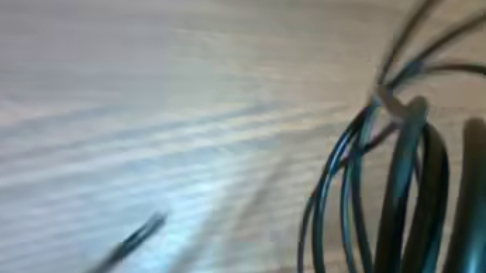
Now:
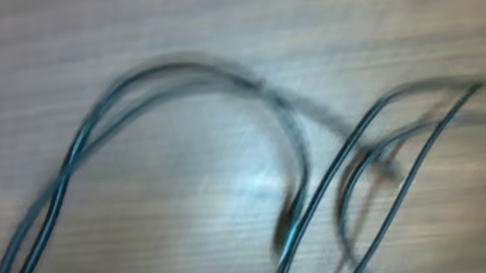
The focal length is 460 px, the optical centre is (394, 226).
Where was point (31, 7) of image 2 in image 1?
out of view
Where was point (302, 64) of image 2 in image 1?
[133, 178]
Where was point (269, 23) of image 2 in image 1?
[96, 143]
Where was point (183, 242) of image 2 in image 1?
out of view
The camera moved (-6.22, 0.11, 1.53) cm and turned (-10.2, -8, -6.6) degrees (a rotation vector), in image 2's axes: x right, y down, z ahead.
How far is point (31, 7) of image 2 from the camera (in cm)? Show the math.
Same point in image 1: out of view, so can't triangulate
Depth ≈ 23.4 cm
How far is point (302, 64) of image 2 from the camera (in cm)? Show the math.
Same point in image 1: (133, 178)
Lens distortion: small
Corrected for the turn = (133, 178) rotated by (10.2, 8, 6.6) degrees = (215, 73)
Disparity in x = 215 - 302 = -87 px
Pixels from centre = 215 - 394 = -179 px
Depth = (focal length * move right - pixels from centre * move ahead) / disparity = (460 * (-6.22) - (-179) * 1.53) / (-87) = (-2861.2 - (-273.87)) / (-87) = -2587.33 / (-87) = 29.7 cm
